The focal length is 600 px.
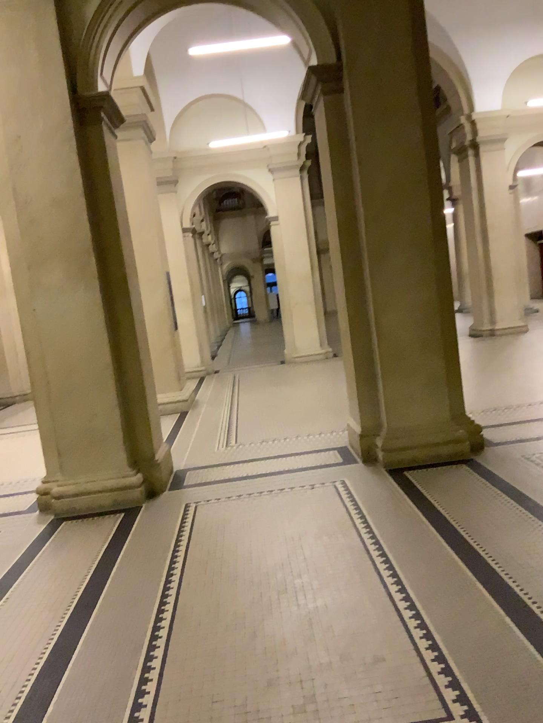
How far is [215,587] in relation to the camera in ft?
10.4

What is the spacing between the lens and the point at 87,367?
4727mm

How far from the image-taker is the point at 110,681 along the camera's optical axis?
8.13ft

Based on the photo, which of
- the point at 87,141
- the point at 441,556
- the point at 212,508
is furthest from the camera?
the point at 87,141

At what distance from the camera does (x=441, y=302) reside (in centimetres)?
479

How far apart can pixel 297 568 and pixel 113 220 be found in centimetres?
306

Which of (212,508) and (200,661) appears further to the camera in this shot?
(212,508)

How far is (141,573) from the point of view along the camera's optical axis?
3.45 meters

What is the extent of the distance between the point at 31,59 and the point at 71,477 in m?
3.20

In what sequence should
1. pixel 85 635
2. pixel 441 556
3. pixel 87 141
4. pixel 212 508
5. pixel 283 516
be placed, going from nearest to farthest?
pixel 85 635, pixel 441 556, pixel 283 516, pixel 212 508, pixel 87 141

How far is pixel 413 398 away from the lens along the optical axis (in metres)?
4.87

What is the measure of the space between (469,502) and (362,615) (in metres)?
1.47

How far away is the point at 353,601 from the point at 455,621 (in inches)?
19.5

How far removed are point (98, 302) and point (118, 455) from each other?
1228 mm

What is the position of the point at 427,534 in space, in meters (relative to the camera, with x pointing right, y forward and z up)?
(0.91, 3.48, -1.05)

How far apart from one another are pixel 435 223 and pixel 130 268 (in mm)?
2508

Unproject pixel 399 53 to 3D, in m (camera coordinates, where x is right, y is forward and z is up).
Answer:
(1.00, 4.65, 2.33)

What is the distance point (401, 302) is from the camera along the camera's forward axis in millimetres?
4805

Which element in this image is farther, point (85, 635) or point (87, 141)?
point (87, 141)

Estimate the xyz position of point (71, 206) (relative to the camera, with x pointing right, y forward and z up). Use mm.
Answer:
(-1525, 4586, 1128)

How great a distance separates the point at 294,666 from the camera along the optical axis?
95.2 inches

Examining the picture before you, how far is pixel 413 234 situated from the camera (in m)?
4.75
